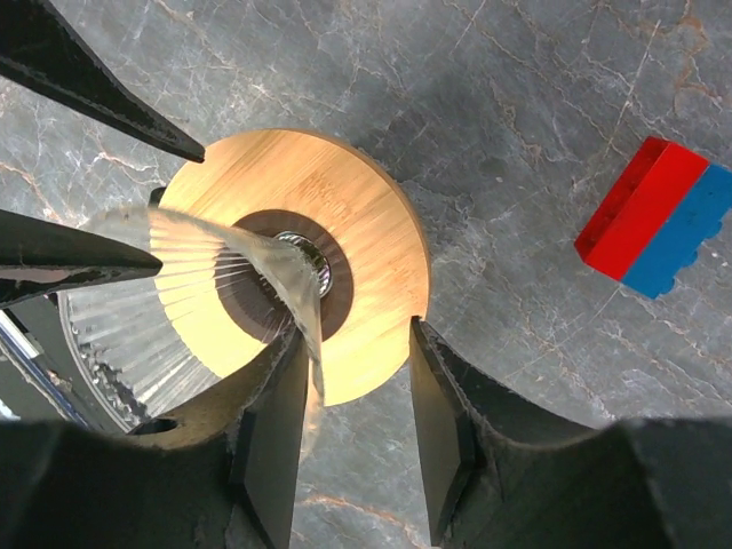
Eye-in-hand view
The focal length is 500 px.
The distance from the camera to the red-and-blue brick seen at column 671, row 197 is 0.216 m.
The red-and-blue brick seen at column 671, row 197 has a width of 0.046 m.
